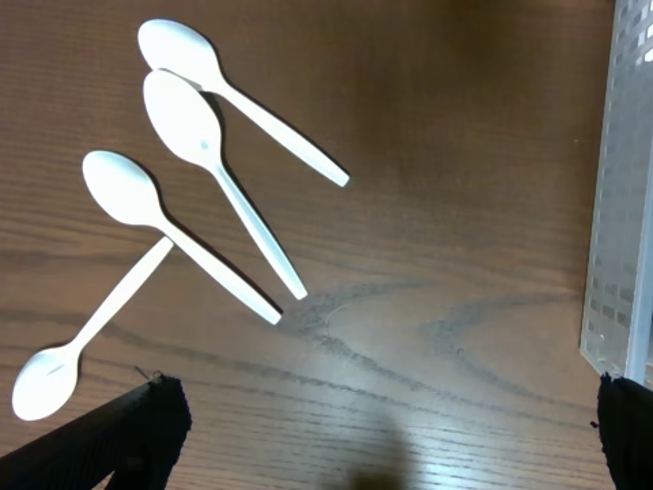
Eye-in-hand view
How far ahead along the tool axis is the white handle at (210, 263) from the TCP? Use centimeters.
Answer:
18.5 centimeters
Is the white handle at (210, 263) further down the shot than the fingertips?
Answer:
no
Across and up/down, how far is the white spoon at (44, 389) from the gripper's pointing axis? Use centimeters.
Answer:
left by 23.5 centimeters; down by 14.8 centimeters
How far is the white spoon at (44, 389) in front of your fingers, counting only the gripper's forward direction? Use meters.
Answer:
0.154 meters
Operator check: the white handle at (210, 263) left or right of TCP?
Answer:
left
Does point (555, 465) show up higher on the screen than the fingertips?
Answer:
no
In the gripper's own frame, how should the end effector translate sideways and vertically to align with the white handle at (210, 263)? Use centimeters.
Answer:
left by 11.6 centimeters; down by 6.6 centimeters
